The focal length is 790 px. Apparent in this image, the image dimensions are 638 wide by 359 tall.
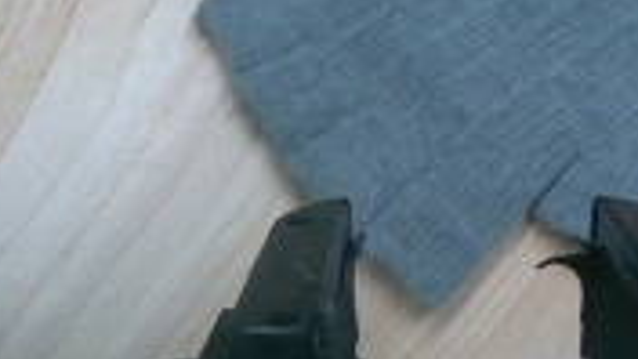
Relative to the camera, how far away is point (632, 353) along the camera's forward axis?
0.086 metres

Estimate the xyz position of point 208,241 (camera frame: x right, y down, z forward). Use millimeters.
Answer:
(-24, 14, 177)

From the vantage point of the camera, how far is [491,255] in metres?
0.178

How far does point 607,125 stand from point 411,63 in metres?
0.052

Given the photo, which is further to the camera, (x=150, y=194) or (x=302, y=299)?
(x=150, y=194)

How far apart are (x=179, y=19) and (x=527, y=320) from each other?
4.33 inches

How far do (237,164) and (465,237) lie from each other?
5.5 centimetres

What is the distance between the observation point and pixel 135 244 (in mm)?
176

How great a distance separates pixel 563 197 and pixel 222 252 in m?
0.080

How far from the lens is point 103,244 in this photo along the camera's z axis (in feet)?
0.578

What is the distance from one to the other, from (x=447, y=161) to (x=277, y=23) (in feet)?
0.174

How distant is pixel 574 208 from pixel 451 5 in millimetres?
62

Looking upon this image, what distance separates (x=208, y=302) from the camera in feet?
0.562

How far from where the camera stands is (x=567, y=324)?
0.172 meters

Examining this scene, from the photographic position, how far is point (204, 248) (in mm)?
177

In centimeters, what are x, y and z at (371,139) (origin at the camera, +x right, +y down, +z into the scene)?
(1.3, -0.9, 18.8)

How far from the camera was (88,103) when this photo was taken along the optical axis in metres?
0.191

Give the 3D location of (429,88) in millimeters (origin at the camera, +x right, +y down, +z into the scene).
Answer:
(28, -22, 195)

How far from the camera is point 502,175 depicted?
0.186 meters

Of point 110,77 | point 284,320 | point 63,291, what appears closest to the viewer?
point 284,320

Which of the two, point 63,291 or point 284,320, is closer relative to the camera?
point 284,320

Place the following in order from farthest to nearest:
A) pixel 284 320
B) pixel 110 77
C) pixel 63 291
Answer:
pixel 110 77 → pixel 63 291 → pixel 284 320
